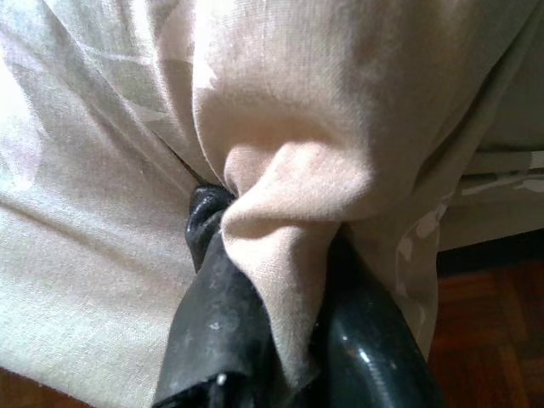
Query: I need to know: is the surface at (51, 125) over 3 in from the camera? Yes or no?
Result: Yes.
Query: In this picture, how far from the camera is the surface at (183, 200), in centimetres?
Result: Approximately 9.2 cm.
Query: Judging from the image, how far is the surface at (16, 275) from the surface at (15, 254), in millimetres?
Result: Just about 6 mm.
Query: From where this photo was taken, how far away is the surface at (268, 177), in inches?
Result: Its depth is about 2.4 in.
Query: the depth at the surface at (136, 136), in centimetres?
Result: The surface at (136, 136) sits about 9.5 cm away.
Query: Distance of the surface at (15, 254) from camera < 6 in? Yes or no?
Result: Yes.
